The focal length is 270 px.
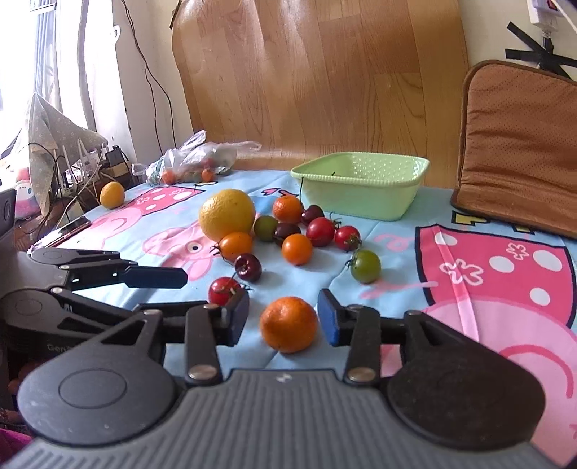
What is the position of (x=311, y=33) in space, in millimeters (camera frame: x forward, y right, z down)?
(423, 60, -389)

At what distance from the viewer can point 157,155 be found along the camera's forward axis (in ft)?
2.84

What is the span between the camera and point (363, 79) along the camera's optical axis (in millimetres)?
425

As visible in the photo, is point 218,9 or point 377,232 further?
point 218,9

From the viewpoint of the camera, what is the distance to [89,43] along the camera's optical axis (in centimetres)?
67.4

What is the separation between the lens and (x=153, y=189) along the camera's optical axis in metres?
0.63

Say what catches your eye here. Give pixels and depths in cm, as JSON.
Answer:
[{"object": "cartoon-print tablecloth", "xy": [468, 253], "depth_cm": 22.0}]

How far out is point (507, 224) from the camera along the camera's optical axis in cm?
25.0

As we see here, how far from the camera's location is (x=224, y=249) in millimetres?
271

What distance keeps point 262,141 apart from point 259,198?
11.02 inches

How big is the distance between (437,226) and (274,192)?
0.872 feet

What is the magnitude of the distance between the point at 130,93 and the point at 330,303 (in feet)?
3.09

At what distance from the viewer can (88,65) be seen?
0.76 meters

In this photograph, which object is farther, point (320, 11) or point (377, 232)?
point (320, 11)

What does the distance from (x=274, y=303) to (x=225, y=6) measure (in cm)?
70.0

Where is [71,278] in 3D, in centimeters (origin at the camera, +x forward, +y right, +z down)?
(14.8, -15.0, 3.4)

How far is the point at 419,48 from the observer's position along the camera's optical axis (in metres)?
0.33

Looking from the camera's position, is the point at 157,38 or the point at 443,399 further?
the point at 157,38
